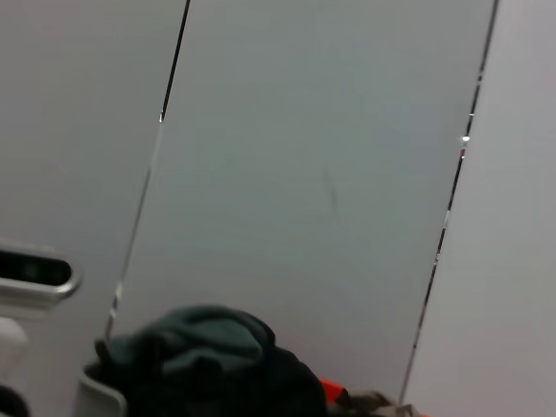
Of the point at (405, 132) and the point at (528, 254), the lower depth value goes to the point at (528, 254).
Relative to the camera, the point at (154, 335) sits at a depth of 0.550 m.
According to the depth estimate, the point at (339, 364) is 0.726 m from the camera.
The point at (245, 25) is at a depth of 0.687 m.
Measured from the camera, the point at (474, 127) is 0.751 m away.
